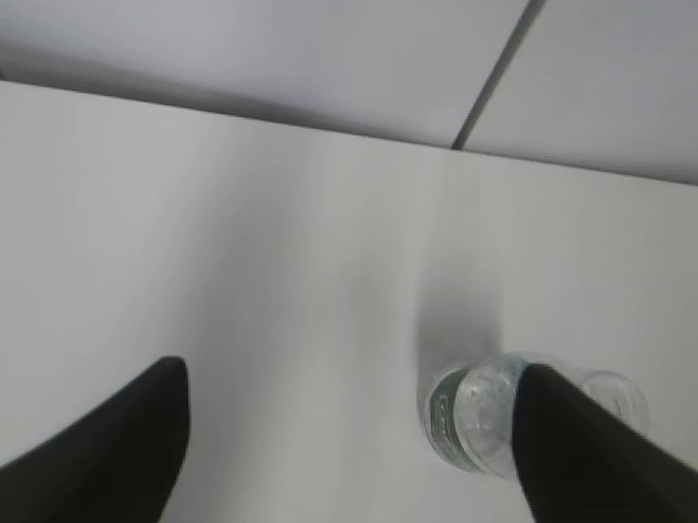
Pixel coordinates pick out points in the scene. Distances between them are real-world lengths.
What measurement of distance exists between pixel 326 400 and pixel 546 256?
7.58 inches

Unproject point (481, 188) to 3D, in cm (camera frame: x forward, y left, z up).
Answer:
(42.1, -10.2, 5.6)

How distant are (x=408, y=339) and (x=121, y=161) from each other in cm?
24.6

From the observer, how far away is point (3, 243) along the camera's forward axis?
37.6 centimetres

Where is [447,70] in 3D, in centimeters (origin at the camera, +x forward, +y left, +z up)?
(35.1, -6.4, 12.4)

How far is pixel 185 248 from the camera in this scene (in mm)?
385

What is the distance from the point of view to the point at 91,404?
0.347 metres

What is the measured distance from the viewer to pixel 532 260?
40.4 centimetres

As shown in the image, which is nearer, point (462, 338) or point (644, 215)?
point (462, 338)

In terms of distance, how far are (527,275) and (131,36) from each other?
0.320 meters

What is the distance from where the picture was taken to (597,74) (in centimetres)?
34.4

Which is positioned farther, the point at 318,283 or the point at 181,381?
the point at 318,283

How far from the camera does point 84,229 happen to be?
15.12 inches

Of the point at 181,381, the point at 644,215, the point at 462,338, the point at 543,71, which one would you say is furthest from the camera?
the point at 644,215

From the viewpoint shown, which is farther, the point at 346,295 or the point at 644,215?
the point at 644,215

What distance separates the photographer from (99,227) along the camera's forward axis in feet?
1.264

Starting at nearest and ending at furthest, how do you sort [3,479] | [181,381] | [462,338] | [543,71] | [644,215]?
[3,479] → [181,381] → [543,71] → [462,338] → [644,215]

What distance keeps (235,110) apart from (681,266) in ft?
1.185

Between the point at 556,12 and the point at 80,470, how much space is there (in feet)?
1.032

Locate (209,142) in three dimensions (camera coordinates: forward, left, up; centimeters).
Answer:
(41.3, 10.6, 9.1)

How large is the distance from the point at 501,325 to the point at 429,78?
0.177 metres

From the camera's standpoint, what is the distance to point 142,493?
0.316 ft

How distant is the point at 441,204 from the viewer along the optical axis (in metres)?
0.413
